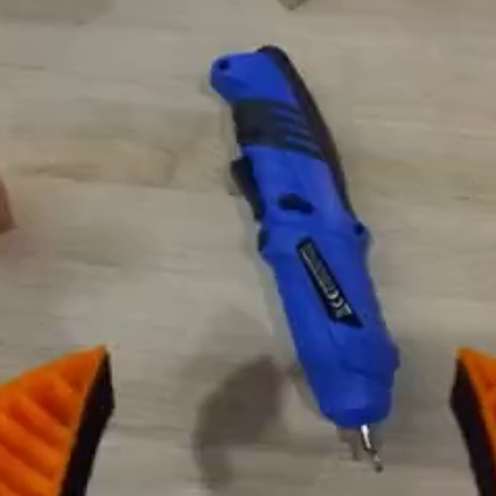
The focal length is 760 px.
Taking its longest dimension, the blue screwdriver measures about 20 centimetres.
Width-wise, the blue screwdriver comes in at 5 centimetres.
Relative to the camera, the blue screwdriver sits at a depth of 38 centimetres.
